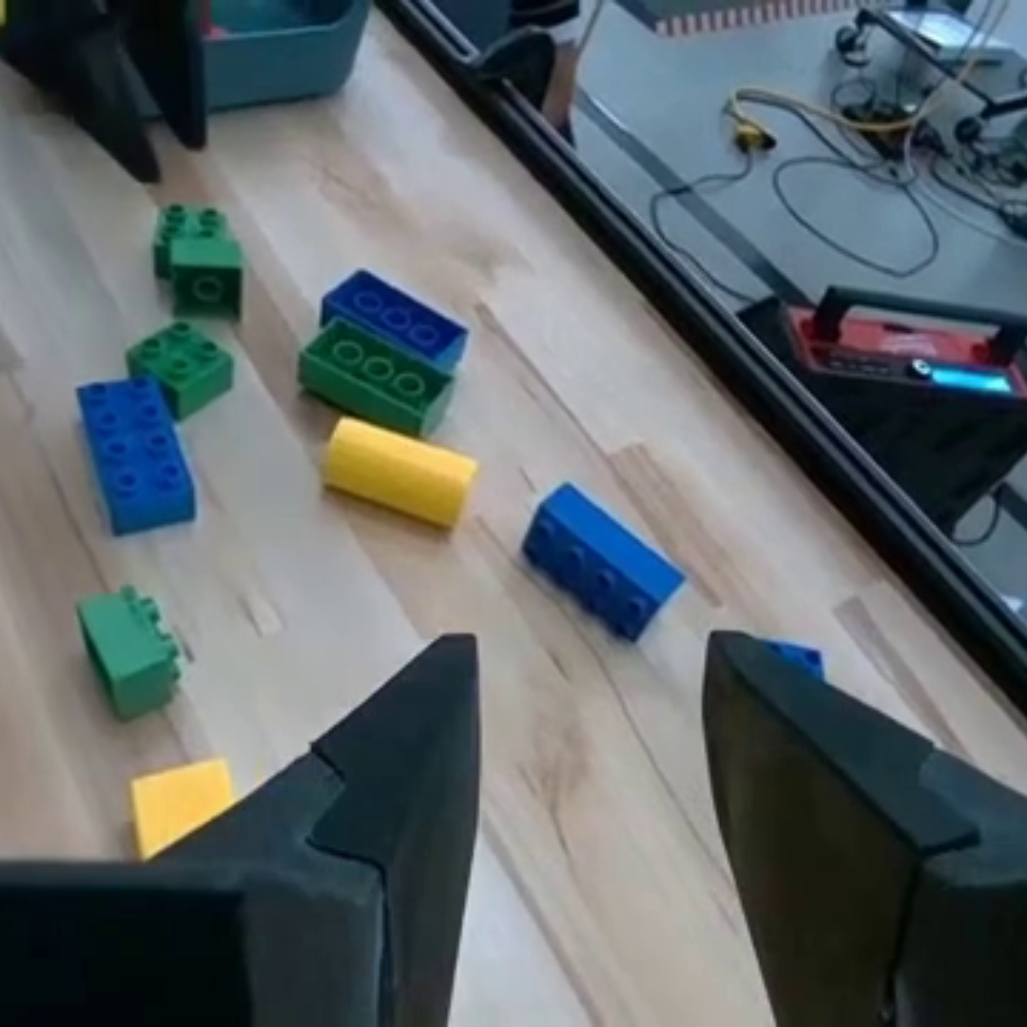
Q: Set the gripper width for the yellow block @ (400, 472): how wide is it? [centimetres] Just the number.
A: 3.1
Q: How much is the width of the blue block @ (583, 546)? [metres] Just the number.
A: 0.036
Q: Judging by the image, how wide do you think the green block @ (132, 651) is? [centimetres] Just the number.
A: 2.4
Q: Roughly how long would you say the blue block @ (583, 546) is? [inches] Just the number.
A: 2.4
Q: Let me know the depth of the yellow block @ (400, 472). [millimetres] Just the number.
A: 383
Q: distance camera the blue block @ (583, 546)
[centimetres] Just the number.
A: 37.4
